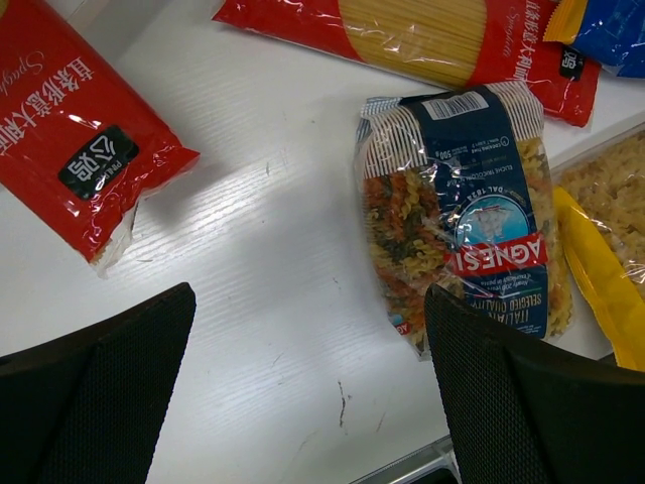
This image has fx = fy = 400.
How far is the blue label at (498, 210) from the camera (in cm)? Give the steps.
Physical span ≈ 6.1 cm
Opposite edges: (443, 227), (530, 202)
Apparent span = √((530 - 443)² + (227 - 202)²) = 91 px
Distance from the camera = focal length × physical span / apparent span = 400 × 6.1 / 91 = 26.8 cm
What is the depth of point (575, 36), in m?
0.272
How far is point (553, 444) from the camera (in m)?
0.065
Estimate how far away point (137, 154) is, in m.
0.205
